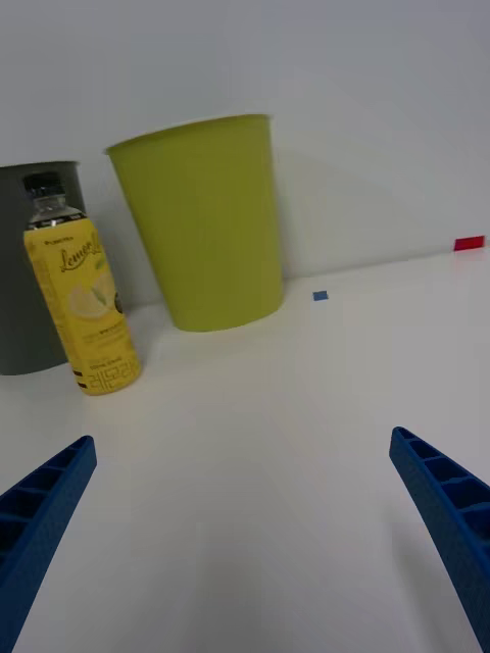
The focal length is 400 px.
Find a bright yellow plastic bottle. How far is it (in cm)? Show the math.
Location: (84, 305)
Edge pixels: (47, 306), (114, 282)
Size in the image = √((114 - 47)² + (306 - 282)²) = 71 px
Physical size ≈ 6.2 cm
Distance = focal length × physical size / size in the image = 400 × 6.2 / 71 = 34.9 cm
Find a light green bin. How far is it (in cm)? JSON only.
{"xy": [208, 219], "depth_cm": 43.8}
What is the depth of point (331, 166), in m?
0.573
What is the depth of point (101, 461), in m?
0.288
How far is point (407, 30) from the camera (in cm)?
50.1
